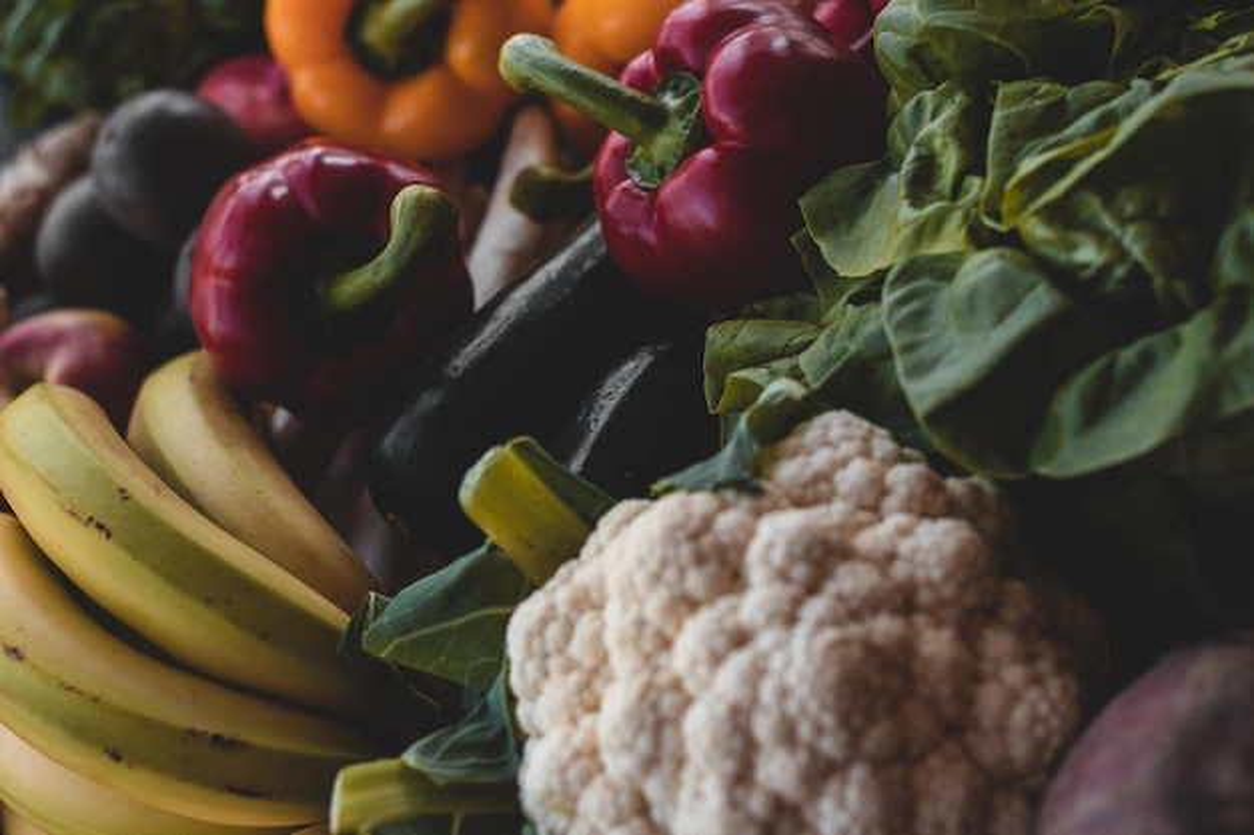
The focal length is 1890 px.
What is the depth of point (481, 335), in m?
0.605
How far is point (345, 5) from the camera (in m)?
0.733
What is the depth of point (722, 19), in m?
0.577
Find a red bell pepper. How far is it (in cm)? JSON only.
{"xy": [327, 277], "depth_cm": 61.9}
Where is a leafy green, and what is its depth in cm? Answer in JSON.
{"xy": [451, 619], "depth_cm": 50.9}
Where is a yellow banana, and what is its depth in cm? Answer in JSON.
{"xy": [239, 477], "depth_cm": 58.2}
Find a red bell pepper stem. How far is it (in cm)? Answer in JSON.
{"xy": [611, 103], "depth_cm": 57.9}
